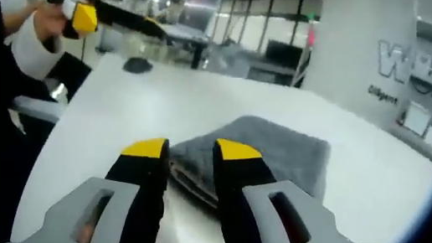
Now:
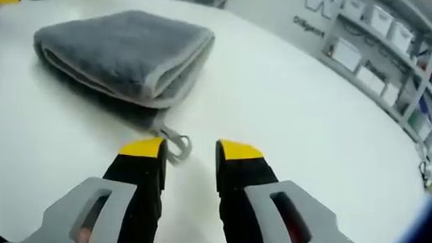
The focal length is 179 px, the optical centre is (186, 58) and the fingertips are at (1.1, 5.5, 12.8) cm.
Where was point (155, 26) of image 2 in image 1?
[280, 141]
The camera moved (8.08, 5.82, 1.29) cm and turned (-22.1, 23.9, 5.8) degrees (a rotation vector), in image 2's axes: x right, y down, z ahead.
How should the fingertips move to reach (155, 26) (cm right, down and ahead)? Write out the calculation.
Match in image 1: (280, 141)
Lens distortion: too large to triangulate
Depth by eye ≈ 23.2 cm
Right of the camera ≈ -4.2 cm
Down from the camera ≈ -4.3 cm
From the fingertips = (right, down, depth) - fingertips = (-4.2, -4.3, 23.2) - (1.1, 5.5, 12.8) = (-5.3, -9.8, 10.4) cm
Between the fingers? no
